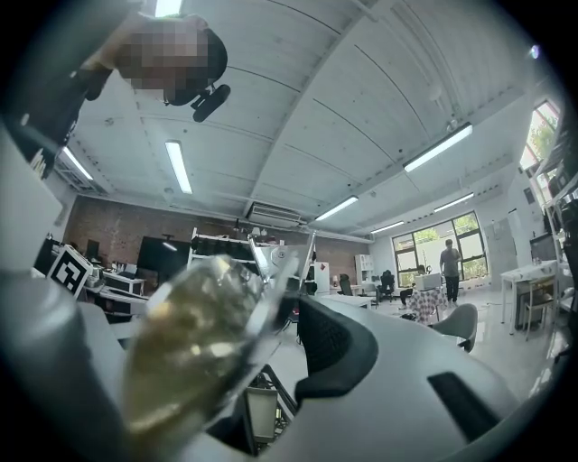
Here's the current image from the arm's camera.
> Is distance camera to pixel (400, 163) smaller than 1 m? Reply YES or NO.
NO.
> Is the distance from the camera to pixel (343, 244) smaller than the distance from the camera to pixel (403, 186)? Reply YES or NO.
NO.
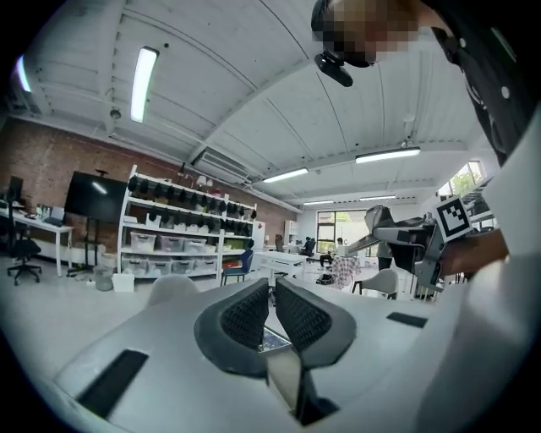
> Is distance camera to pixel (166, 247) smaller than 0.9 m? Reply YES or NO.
NO.
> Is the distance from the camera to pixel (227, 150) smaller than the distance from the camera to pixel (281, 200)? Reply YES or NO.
YES.
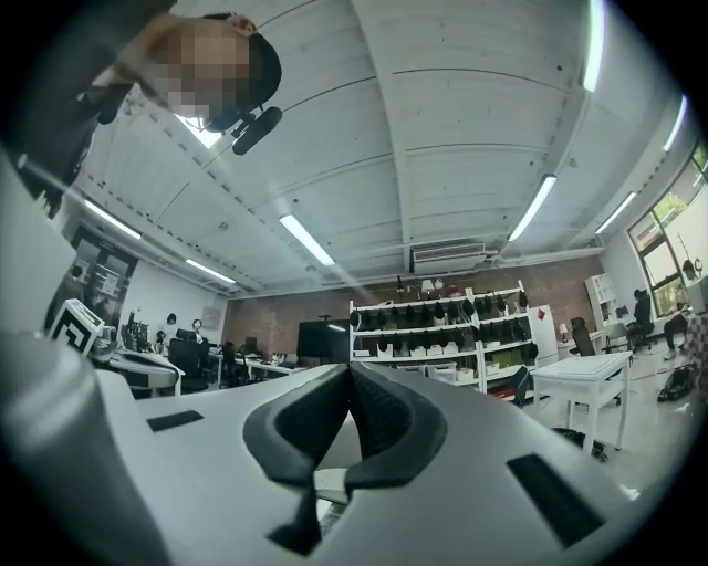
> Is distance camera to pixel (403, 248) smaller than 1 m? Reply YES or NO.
NO.
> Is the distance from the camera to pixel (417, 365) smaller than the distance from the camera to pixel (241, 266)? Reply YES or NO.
YES.
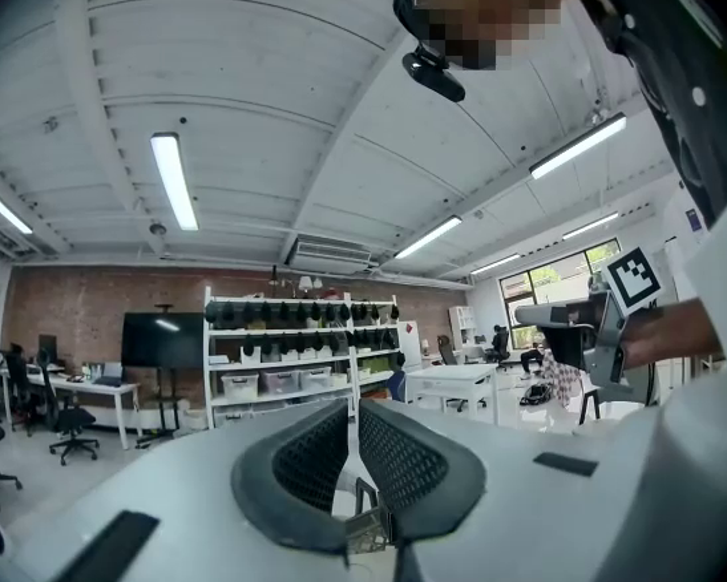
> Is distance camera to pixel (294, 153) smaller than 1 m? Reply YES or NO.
NO.
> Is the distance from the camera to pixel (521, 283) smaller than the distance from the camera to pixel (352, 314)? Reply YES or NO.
NO.
